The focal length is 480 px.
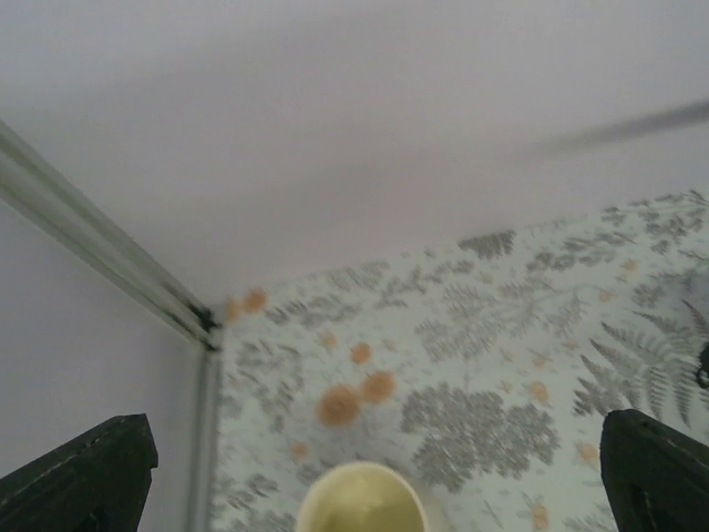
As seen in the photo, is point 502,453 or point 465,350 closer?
point 502,453

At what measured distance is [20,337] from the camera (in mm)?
342

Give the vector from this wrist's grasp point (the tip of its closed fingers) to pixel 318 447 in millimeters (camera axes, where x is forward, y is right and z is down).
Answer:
(334, -36, 128)

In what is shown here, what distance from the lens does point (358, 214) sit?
45.5 centimetres

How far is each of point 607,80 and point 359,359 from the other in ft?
1.03

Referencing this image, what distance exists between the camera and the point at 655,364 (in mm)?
392

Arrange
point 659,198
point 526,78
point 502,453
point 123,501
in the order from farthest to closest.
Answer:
point 659,198
point 502,453
point 526,78
point 123,501

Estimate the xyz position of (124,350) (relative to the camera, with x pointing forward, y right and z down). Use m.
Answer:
(0.445, -0.212, 0.078)

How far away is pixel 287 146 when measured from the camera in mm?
379

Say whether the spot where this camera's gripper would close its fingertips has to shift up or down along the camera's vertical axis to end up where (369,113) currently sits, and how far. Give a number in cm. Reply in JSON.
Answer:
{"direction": "up", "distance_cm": 14.9}

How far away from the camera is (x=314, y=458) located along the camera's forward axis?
425mm

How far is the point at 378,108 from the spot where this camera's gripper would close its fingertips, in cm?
30.2

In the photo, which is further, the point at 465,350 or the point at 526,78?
the point at 465,350

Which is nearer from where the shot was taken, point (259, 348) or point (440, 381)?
point (440, 381)

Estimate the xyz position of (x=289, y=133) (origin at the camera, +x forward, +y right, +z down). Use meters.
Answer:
(0.369, -0.050, -0.101)

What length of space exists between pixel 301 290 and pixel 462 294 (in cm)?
17.2

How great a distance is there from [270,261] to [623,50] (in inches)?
14.09

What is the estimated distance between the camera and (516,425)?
0.40m

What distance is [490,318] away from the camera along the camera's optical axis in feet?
1.48

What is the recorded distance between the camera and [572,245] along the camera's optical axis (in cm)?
47.0

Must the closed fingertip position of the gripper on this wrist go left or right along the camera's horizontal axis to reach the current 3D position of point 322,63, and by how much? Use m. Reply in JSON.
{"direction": "left", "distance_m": 0.025}

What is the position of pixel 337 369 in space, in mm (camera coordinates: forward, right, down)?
(465, -16, 100)

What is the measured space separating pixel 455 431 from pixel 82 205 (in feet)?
1.21

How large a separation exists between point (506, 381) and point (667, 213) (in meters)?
0.24

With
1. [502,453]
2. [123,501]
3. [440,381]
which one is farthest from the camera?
[440,381]

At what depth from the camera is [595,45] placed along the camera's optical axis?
1.074 feet

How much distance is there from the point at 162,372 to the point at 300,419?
156 mm
